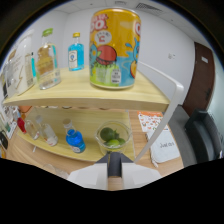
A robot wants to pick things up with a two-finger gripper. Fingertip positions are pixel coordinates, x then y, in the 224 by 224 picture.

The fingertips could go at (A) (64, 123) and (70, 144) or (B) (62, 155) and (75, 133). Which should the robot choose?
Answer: A

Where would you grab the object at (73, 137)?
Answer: [[64, 136], [77, 128]]

